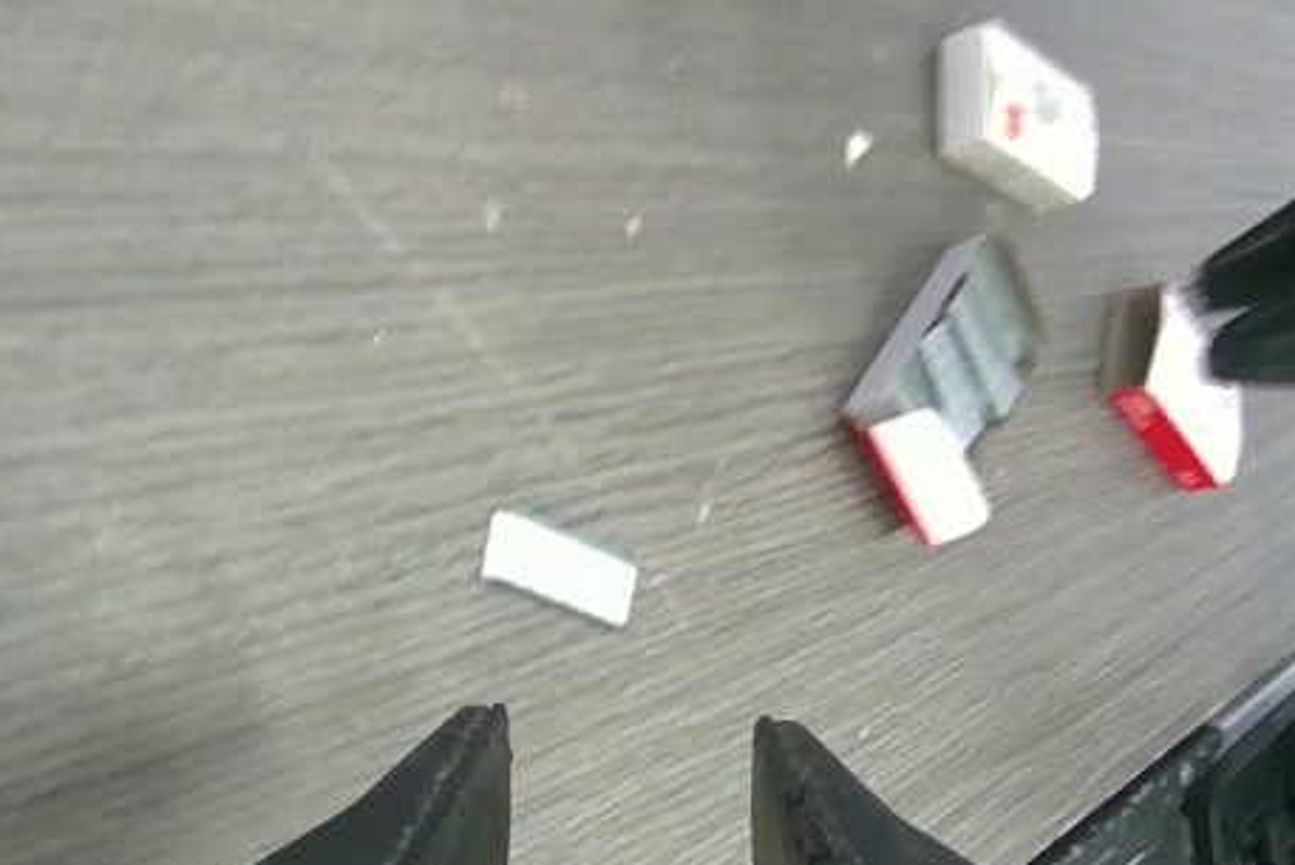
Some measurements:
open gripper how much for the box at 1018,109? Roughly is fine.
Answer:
4 centimeters.
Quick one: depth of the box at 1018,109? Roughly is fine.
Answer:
31 centimeters.
